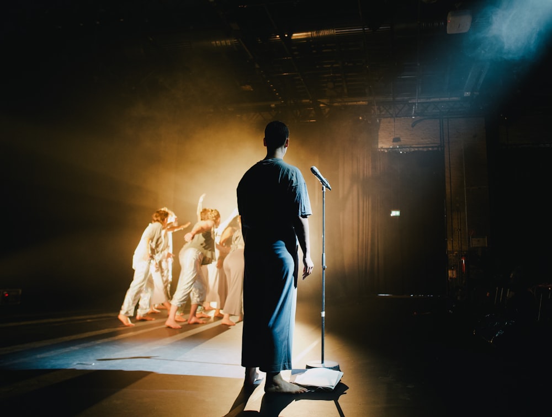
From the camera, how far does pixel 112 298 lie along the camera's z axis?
6832 mm

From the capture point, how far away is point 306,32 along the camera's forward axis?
6172 mm

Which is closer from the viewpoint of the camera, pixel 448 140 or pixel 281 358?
pixel 281 358

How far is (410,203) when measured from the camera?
9.17 meters

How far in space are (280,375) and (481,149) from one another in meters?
9.22

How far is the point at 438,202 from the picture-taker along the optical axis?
9.07 m

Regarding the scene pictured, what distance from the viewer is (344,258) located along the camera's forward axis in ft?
29.0

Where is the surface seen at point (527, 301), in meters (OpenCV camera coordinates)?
(2.82, 1.05, 3.98)

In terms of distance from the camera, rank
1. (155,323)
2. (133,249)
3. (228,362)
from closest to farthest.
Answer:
(228,362), (155,323), (133,249)

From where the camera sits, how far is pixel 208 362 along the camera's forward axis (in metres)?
2.71

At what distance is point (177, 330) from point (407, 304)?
4.97m

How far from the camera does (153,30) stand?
6.33 metres

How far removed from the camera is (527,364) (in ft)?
8.68

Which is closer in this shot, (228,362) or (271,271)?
(271,271)

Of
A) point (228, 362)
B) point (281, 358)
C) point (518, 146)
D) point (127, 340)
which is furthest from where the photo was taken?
point (518, 146)

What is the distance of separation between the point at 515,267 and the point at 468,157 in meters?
4.43

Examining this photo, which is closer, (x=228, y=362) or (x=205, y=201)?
(x=228, y=362)

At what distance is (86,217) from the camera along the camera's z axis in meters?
6.47

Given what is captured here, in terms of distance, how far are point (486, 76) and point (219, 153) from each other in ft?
21.3

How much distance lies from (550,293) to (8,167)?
777cm

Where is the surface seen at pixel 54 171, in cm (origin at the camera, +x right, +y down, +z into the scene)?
(-369, -62, 591)

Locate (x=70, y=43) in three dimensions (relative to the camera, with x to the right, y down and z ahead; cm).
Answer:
(-342, -275, 590)

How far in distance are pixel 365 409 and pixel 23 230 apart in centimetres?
582
